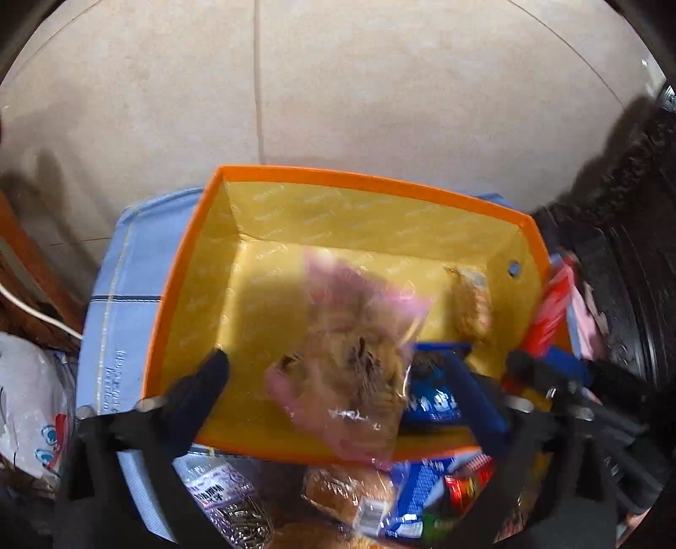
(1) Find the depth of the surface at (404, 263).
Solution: Close to 0.313m.
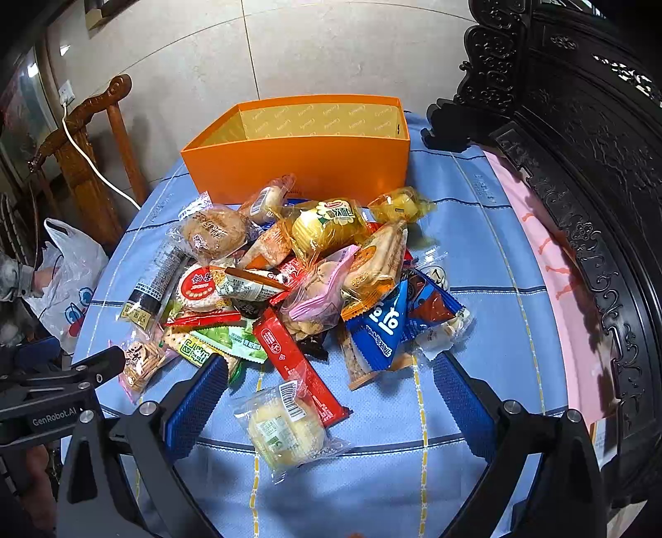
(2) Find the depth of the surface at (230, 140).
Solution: Close to 0.426m.
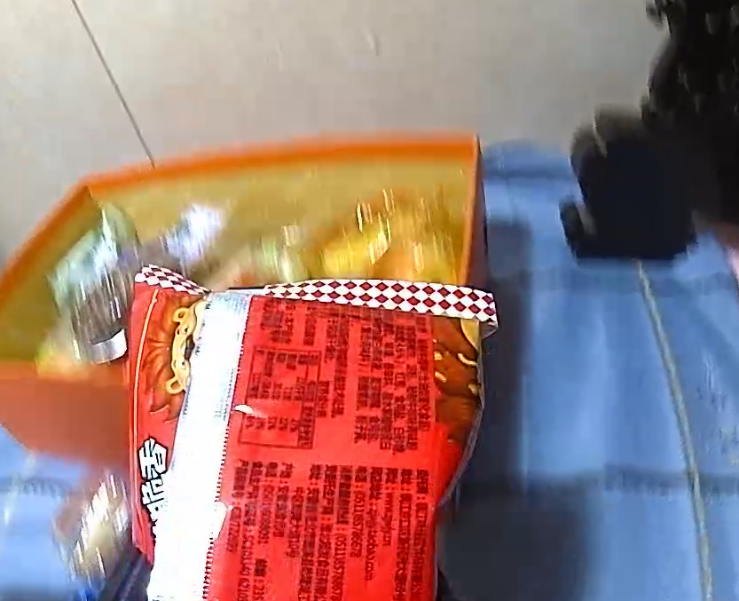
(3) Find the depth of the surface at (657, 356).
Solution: Close to 0.334m.
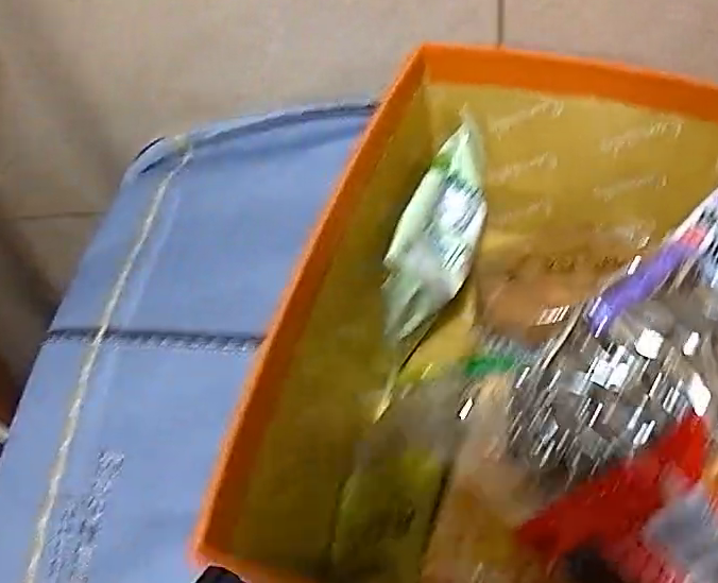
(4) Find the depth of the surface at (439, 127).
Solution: Close to 0.290m.
